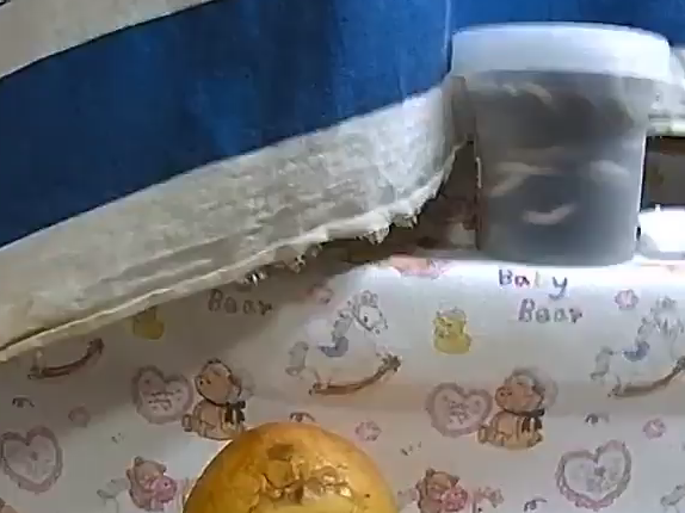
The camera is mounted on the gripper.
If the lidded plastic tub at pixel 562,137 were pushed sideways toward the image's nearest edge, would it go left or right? right
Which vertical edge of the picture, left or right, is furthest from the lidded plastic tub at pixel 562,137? left
